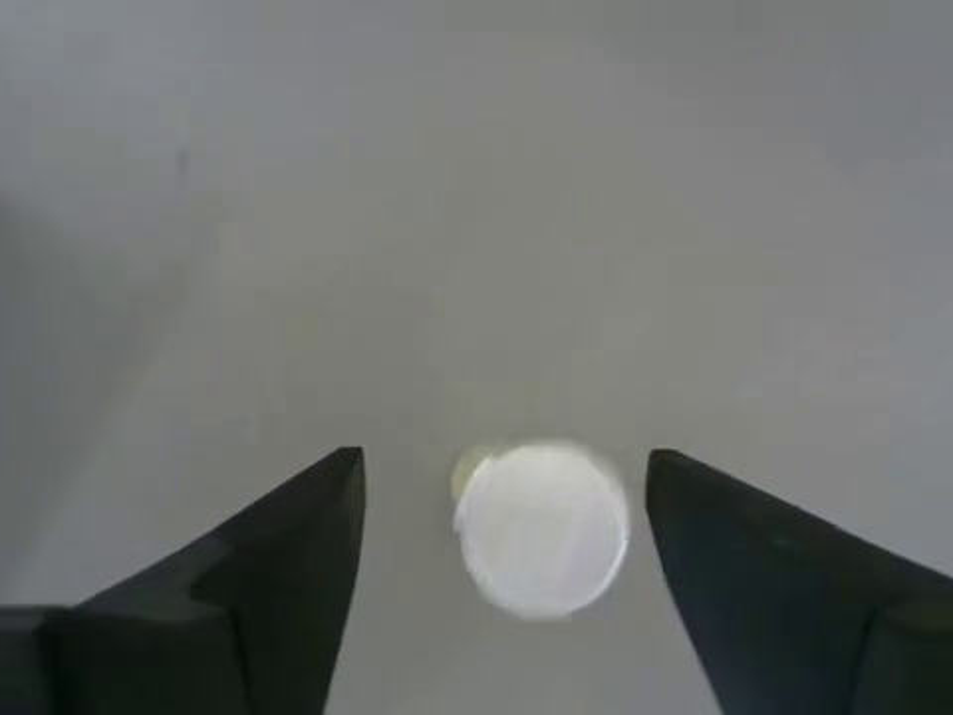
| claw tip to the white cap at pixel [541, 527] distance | 1.1 centimeters. |
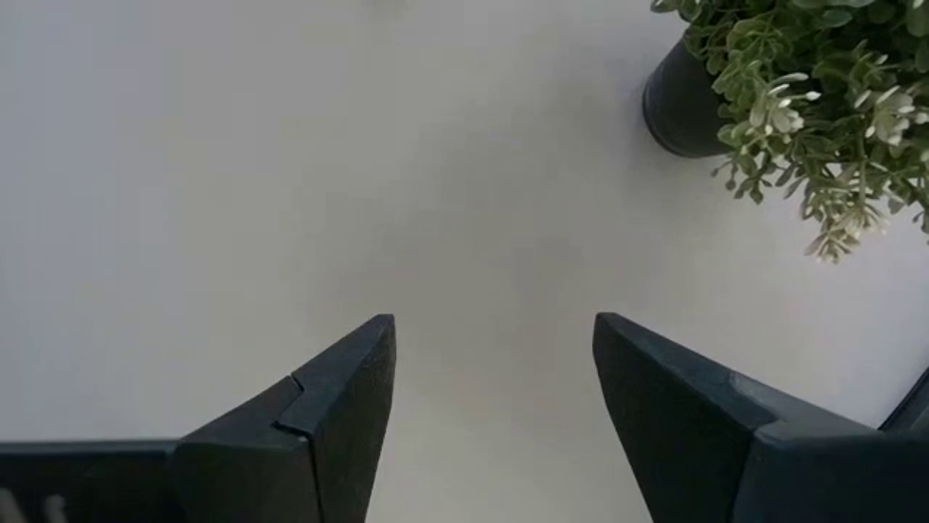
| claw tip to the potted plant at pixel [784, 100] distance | 10.9 centimeters. |
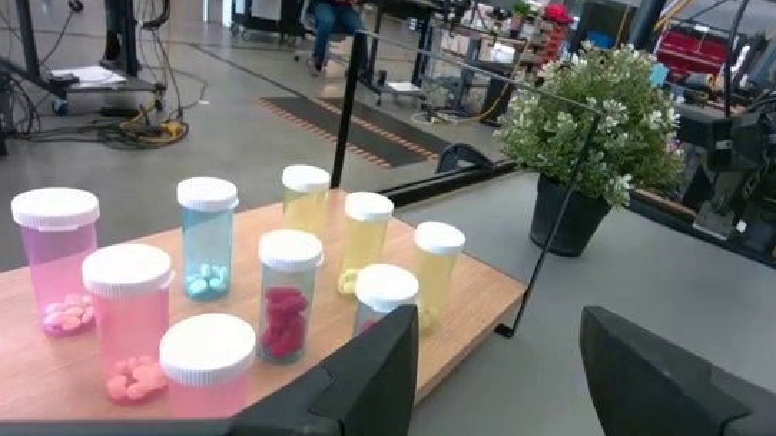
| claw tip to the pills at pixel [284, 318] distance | 14.1 centimeters. |
